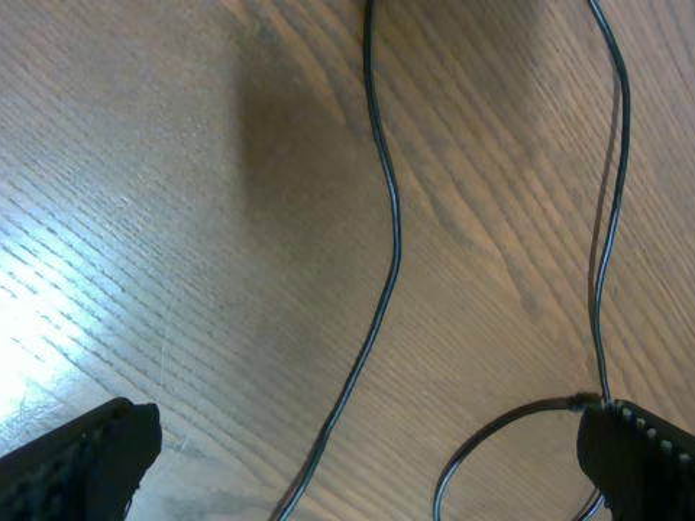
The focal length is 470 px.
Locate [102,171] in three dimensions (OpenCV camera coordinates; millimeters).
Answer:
(-110, -40, 216)

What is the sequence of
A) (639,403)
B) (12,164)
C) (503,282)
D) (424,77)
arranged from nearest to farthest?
(12,164), (424,77), (503,282), (639,403)

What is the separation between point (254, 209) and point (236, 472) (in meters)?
0.148

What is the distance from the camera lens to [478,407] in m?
0.309

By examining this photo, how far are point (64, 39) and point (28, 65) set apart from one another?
0.018m

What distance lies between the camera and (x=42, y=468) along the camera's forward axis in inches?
2.76

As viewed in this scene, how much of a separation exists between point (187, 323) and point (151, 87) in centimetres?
11.3

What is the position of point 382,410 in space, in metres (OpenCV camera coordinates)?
(0.022, 0.092, 0.287)

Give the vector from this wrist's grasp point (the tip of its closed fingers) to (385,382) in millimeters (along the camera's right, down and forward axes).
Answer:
(19, 40, 188)

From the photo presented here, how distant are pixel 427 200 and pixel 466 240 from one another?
37mm

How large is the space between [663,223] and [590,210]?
7.2cm

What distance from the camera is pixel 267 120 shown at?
0.762 feet

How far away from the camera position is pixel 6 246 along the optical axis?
0.693ft

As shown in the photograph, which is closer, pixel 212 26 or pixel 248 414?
pixel 212 26

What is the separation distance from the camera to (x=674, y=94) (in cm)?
30.6

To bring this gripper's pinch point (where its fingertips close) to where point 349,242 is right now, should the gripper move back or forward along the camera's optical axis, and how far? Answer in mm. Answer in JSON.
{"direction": "forward", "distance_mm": 163}

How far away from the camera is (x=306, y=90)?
9.25 inches

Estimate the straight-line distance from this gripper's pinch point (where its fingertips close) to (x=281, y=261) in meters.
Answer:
0.162

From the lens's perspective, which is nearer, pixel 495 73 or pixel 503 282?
pixel 495 73

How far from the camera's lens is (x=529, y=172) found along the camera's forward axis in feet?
0.930

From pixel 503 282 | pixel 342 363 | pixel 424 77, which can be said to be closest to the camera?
pixel 424 77

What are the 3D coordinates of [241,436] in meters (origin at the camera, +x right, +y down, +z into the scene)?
(-0.058, 0.097, 0.262)

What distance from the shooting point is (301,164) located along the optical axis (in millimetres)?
242

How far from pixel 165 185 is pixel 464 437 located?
24.0cm

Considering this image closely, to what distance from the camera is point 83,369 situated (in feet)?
0.757

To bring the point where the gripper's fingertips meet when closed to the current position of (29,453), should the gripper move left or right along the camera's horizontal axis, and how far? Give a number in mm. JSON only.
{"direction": "left", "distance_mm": 51}

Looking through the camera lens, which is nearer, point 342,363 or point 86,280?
point 86,280
